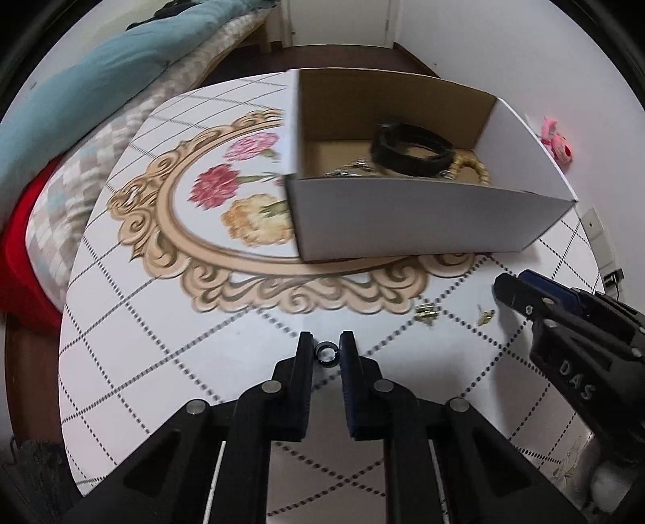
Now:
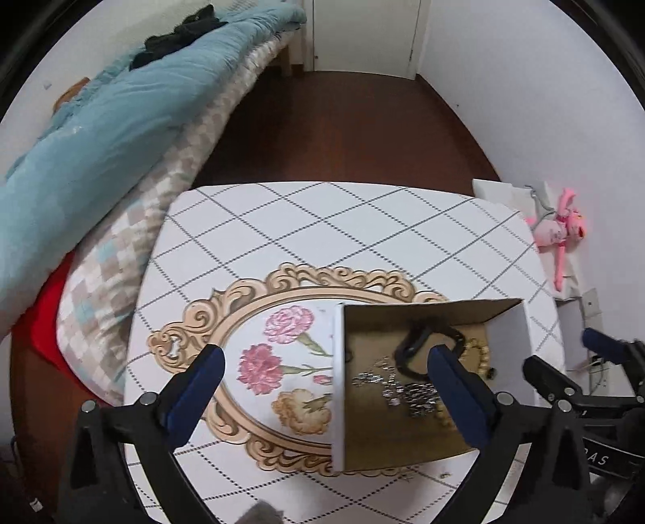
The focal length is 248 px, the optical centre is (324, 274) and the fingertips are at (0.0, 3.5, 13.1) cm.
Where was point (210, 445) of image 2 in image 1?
[141, 289]
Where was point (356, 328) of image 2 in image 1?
[324, 138]
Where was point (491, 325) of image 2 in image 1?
[480, 144]
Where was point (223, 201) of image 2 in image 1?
[199, 94]
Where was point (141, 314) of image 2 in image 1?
[108, 184]
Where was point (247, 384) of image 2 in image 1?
[198, 202]
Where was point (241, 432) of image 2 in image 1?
[180, 259]
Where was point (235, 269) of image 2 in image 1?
[204, 125]
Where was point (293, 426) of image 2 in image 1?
[245, 236]
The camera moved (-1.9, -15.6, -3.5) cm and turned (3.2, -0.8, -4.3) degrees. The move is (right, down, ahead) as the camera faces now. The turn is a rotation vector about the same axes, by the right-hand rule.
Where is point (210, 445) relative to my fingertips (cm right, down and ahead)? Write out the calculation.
In image 1: (141, 289)
Lens distortion: too large to triangulate
Depth: about 17.6 cm
Right of the camera: about -10.9 cm
Down from the camera: about 16.4 cm
Offset = (right, down, depth) - fingertips = (-10.9, 16.4, 17.6) - (0.0, 3.5, 13.1) = (-10.9, 12.9, 4.5) cm
If I closed now, would that point be between the fingertips? no
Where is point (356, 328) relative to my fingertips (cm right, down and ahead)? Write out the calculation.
In image 1: (324, 138)
Lens distortion: too large to triangulate
Depth: about 22.0 cm
Right of the camera: about 2.9 cm
Down from the camera: about 5.0 cm
Offset = (right, down, depth) - fingertips = (2.9, 5.0, 22.0) - (0.0, 3.5, 13.1) = (2.9, 1.5, 8.9) cm
If I closed now, would that point be between the fingertips? no
